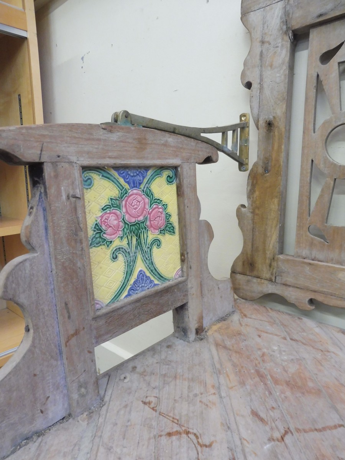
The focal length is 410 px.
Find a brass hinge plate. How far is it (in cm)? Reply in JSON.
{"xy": [196, 133], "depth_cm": 54.8}
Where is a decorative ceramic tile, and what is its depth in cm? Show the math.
Location: (131, 229)
Edge pixels: (128, 296), (132, 168)
Size in pixels = sqrt((132 - 128)^2 + (296 - 168)^2) = 128 px
Physical size ≈ 14.7 cm
Depth = focal length * physical size / size in pixels = 410 * 14.7 / 128 = 47.1 cm
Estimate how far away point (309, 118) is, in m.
0.60
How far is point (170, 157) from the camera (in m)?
0.51
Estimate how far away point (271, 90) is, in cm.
61.9
